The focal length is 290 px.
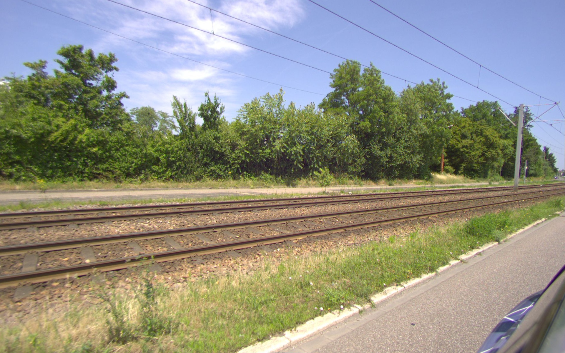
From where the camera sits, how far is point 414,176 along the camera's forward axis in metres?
35.0

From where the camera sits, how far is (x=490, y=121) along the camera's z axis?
66.8m

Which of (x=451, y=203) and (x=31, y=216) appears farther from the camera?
(x=451, y=203)

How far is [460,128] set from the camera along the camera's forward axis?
54133 millimetres

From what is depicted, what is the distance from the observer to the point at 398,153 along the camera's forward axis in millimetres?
31756

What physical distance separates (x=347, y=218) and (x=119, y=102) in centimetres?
1364

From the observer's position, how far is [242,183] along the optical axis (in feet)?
64.4

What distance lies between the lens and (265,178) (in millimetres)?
21268

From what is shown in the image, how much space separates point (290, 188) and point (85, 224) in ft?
48.7

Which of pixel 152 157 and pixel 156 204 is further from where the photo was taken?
pixel 152 157

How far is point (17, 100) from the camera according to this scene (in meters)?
13.8

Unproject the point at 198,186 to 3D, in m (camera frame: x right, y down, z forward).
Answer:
(-4.84, 0.75, 17.56)

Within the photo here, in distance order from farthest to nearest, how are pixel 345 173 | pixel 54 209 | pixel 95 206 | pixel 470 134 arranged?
pixel 470 134 > pixel 345 173 > pixel 95 206 > pixel 54 209

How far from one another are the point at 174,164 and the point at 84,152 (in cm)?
453

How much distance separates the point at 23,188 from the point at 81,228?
9416mm

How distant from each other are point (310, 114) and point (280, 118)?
105 inches

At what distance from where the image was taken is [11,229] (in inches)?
237

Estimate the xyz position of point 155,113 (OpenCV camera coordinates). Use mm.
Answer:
(-32195, -14850, 76248)

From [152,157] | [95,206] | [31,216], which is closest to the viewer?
[31,216]

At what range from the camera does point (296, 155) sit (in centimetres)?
2283

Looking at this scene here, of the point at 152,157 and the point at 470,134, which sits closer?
the point at 152,157

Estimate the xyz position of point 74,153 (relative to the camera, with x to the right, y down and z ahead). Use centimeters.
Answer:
(-1010, -95, 1442)

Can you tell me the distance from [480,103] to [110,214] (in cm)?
8418
